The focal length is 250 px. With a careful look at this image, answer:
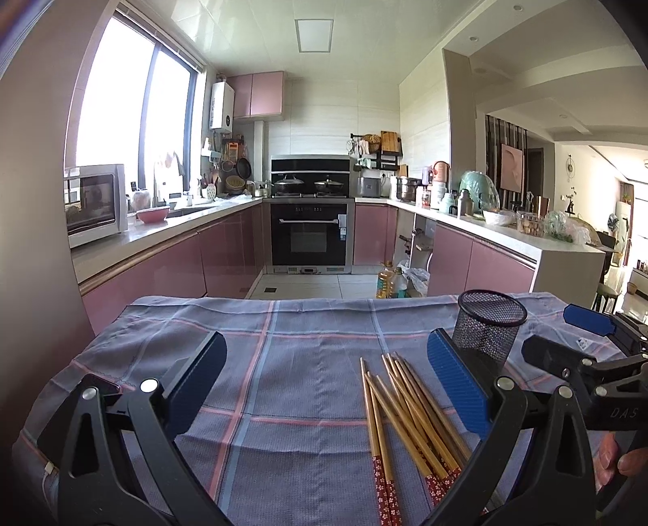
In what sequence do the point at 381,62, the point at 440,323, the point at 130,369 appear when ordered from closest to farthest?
the point at 130,369 < the point at 440,323 < the point at 381,62

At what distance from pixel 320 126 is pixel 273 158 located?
0.670 m

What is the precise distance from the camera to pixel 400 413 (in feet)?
0.674

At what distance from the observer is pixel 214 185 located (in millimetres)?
2163

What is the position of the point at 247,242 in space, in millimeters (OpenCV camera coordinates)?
(-624, -150, 1918)

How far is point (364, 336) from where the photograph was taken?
34.5cm

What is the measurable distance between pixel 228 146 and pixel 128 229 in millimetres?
2057

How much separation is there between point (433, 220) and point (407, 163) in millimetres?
1402

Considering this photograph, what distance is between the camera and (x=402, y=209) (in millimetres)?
2038

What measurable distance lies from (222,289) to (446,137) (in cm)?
194.8

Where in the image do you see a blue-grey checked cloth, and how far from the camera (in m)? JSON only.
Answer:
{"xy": [292, 364], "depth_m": 0.282}

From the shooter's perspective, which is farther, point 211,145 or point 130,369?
point 211,145

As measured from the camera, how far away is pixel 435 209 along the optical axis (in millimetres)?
1542

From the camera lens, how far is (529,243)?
2.057 feet

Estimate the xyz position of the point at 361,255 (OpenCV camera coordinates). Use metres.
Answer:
(0.367, -0.065, 2.550)

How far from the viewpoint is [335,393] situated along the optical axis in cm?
24.0

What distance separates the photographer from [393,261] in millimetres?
2328

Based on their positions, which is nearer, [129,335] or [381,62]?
[129,335]
